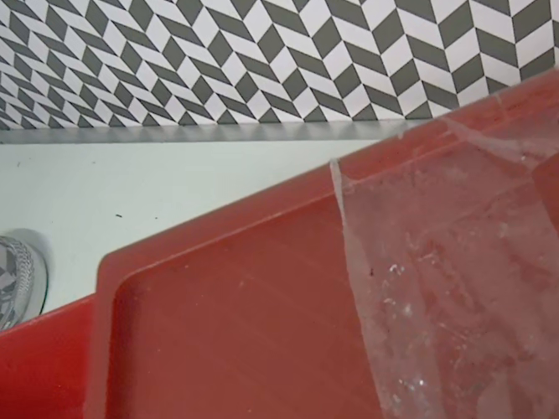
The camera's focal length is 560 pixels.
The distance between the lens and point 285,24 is 445 millimetres.
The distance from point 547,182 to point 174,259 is 96 millimetres.
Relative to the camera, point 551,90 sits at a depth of 127 millimetres.
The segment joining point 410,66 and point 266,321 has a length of 335 millimetres.
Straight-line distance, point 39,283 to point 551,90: 523 millimetres.
